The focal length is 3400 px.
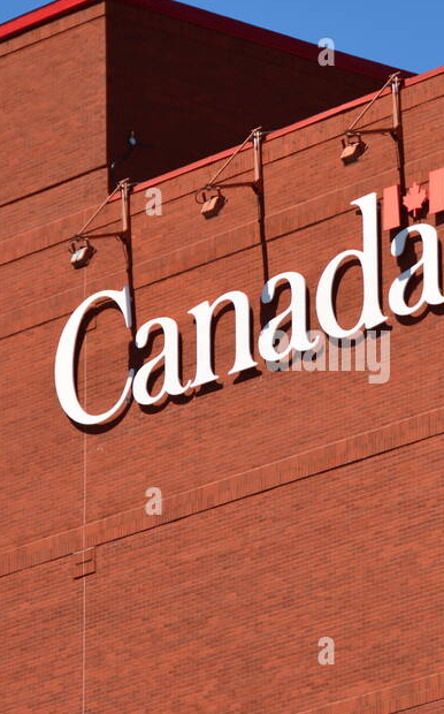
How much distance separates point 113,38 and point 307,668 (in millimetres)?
13237

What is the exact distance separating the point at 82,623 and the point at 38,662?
1.16 metres

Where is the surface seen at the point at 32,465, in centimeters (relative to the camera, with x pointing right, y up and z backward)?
(-329, -189, -5939)

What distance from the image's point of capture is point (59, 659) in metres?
57.5

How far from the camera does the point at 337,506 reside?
53.8 metres

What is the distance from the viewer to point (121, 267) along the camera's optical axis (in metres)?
58.8

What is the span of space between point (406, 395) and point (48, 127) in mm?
11047

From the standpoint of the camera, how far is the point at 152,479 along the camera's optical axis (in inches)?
2246

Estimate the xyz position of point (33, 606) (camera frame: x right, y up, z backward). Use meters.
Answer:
(-3.23, -4.28, -58.51)

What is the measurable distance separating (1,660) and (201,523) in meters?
5.12

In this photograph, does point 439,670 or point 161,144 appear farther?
point 161,144

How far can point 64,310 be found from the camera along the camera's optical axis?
59.6m

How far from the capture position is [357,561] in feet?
175

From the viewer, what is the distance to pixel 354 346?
5453cm

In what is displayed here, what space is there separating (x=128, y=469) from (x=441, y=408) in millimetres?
6908

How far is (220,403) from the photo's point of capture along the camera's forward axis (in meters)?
56.4

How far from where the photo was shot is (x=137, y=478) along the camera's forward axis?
5736 centimetres

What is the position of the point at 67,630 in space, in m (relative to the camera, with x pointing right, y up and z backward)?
(-2.62, -4.62, -57.64)

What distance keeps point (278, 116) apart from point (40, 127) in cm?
435
